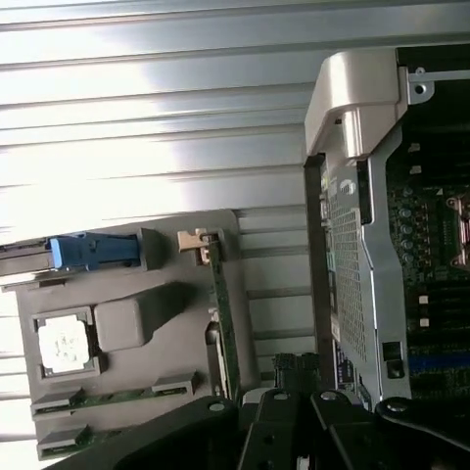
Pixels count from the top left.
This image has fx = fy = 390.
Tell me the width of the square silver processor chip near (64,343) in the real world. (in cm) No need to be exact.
4
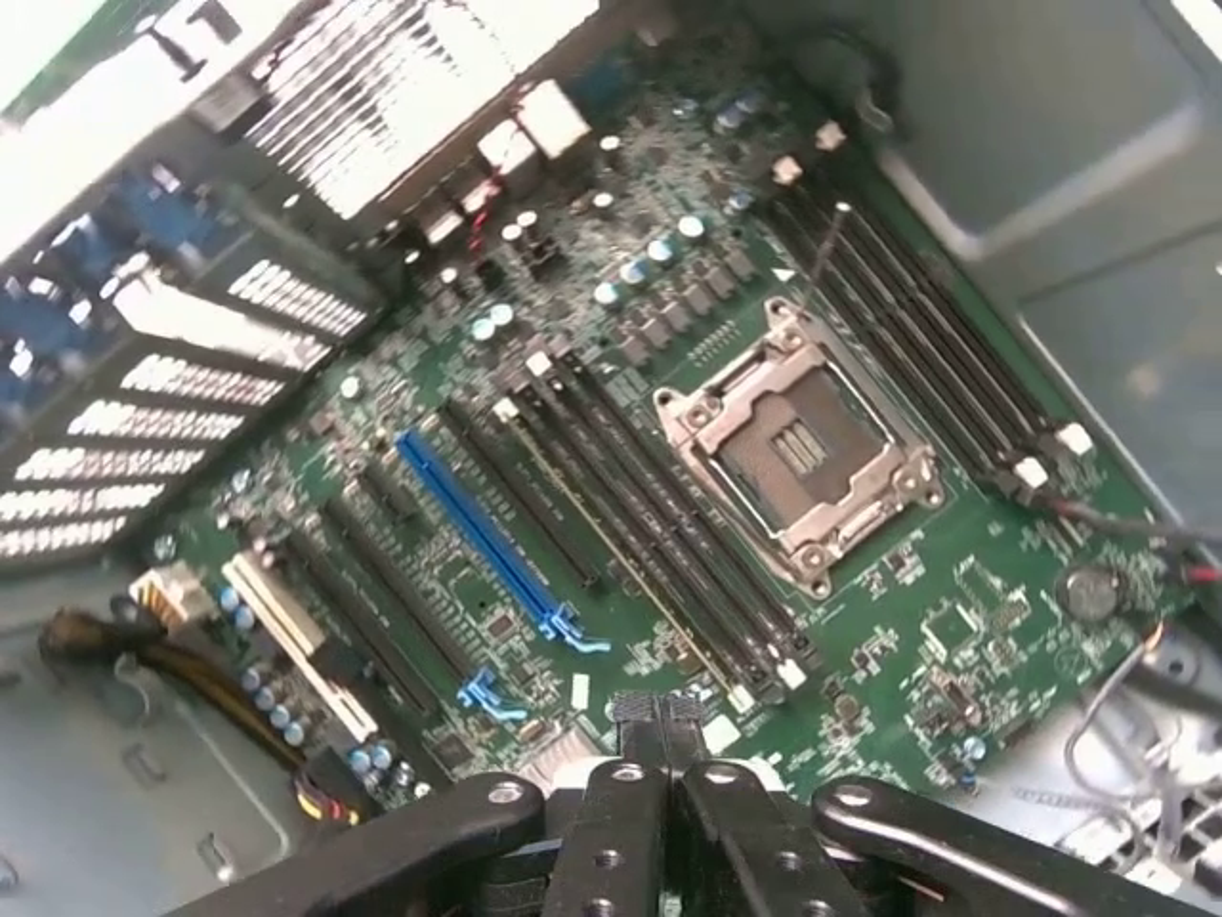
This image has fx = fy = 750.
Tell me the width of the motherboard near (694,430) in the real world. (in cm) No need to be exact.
28
